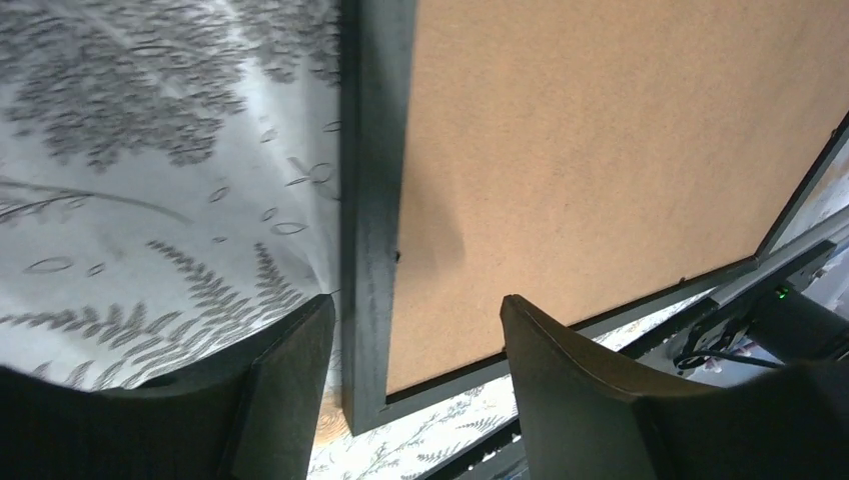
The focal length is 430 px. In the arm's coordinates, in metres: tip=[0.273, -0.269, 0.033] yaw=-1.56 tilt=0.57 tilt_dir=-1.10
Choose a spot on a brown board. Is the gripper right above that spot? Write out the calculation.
Brown board: at (623, 122)
Where the gripper would land: (403, 277)
Offset right in the image ≈ 0.096 m
Offset up in the image ≈ 0.043 m
Image right, in the arm's axes = (cos(yaw), sin(yaw)) = (cos(-1.56), sin(-1.56)) = (0.011, -1.000)
Image up, in the arm's axes = (-sin(yaw), cos(yaw)) = (1.000, 0.011)
Move = offset right × image right + offset up × image up = 0.096 × (0.011, -1.000) + 0.043 × (1.000, 0.011) = (0.044, -0.096) m
New position = tip + move = (0.273, -0.269) + (0.044, -0.096) = (0.317, -0.365) m
Distance to move = √(0.044² + (-0.096)²) = 0.106 m
Lined up (within 0.02 m)? 0.106 ≥ 0.02, so no
